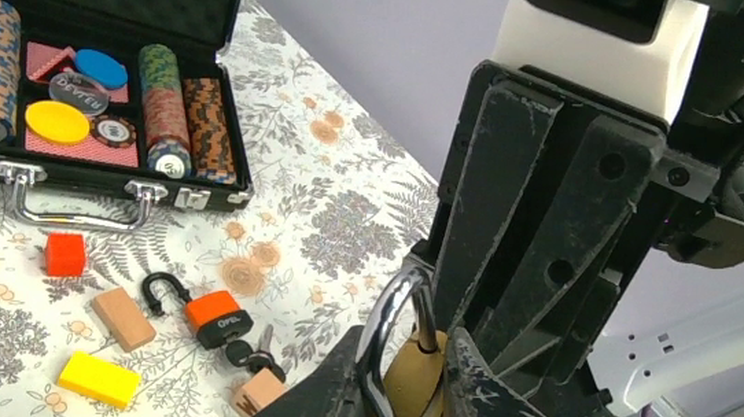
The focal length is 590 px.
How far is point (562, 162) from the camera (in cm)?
17.0
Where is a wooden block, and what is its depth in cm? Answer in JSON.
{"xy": [117, 309], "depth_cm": 46.3}
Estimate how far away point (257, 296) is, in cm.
56.0
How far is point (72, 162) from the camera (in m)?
0.485
